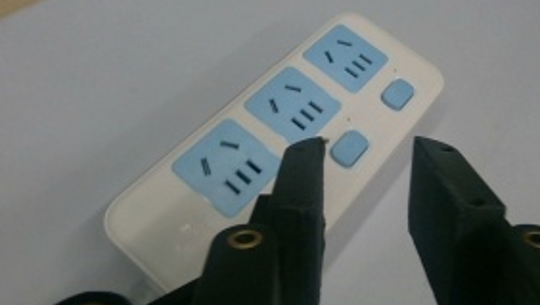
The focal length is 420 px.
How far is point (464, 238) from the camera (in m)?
0.07
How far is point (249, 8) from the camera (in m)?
0.26
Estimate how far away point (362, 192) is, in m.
0.21
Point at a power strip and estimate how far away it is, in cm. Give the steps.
Position in the image: (349, 93)
Edges: (148, 275), (414, 53)
Span in the image = sqrt((414 - 148)^2 + (275 - 53)^2) = 346 px
Real span ≈ 16.3 cm
Depth = focal length * real span / span in the image = 420 * 16.3 / 346 = 19.8 cm
